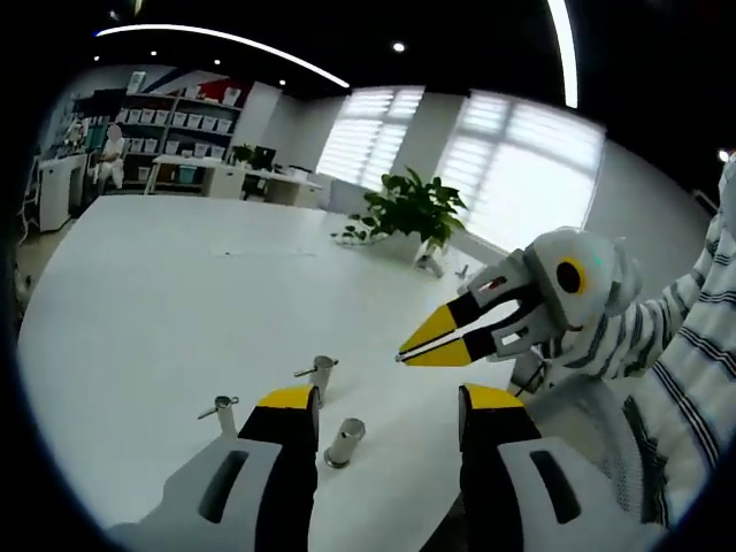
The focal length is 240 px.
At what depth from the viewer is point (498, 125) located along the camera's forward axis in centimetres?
210.3

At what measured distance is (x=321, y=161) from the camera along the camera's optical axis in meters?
3.996

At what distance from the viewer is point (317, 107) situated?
4.130 meters

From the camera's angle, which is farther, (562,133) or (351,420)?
(562,133)

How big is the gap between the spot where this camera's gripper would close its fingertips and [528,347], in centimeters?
11.9

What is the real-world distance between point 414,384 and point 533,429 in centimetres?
28.7

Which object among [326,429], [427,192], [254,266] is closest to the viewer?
[326,429]

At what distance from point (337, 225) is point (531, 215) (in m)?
1.957

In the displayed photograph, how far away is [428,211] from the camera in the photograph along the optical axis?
35.23 inches

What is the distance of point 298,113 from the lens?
4.550 meters

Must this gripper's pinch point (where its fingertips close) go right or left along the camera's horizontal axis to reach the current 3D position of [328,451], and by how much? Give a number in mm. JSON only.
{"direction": "left", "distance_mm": 55}

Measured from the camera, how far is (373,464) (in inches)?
7.56

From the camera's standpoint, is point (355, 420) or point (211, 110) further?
point (211, 110)

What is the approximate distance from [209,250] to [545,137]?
2.868 m

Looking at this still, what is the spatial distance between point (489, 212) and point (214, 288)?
98.47 inches

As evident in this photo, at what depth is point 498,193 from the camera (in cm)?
221.9

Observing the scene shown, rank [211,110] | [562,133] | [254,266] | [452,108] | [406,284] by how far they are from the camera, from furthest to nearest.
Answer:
[211,110] → [452,108] → [562,133] → [406,284] → [254,266]

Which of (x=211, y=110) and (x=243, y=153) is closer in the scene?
(x=243, y=153)

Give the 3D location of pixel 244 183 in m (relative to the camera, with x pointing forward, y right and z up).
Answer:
(3.177, -2.210, 1.545)

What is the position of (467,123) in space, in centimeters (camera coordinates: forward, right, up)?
(231.8, 97.8, 185.3)

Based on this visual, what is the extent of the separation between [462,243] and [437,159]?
1059mm

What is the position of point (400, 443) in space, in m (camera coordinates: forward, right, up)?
(0.227, 0.018, -0.179)

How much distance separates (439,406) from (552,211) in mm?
2392

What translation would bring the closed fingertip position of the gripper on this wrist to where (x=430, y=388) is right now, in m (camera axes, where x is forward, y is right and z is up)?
(0.218, 0.065, -0.100)

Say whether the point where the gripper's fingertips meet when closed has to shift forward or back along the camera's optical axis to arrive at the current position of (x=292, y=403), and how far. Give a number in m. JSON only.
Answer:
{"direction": "back", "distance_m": 0.034}

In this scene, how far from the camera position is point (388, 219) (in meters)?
0.901

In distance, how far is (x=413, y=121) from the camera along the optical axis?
8.903 feet
